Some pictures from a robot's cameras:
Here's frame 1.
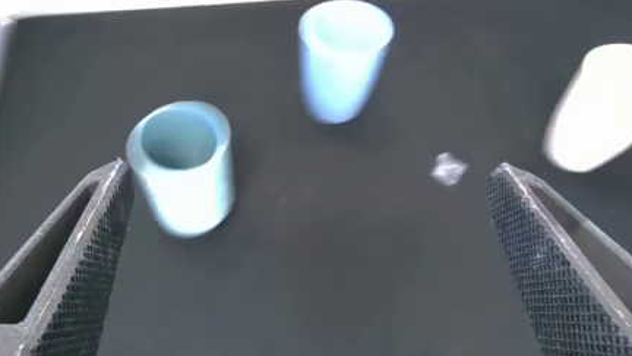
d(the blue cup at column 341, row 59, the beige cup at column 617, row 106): 23.4 cm
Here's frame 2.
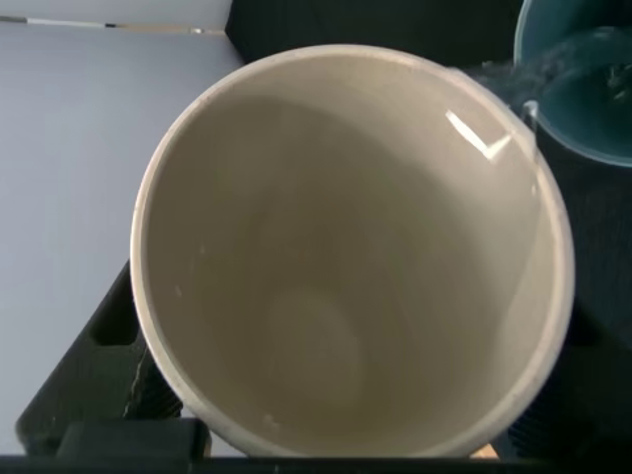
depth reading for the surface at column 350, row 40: 31.8 cm
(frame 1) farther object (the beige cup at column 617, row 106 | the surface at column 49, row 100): the surface at column 49, row 100
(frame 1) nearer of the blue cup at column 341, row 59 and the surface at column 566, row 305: the surface at column 566, row 305
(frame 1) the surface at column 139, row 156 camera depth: 34.6 cm
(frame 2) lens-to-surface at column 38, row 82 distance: 33.9 cm
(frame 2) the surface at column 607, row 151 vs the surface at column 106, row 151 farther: the surface at column 106, row 151
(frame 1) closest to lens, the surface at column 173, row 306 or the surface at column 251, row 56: the surface at column 173, row 306
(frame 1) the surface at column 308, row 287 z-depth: 39.6 cm
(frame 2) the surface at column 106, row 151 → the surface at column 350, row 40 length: 21.1 cm
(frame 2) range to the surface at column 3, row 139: 31.1 cm
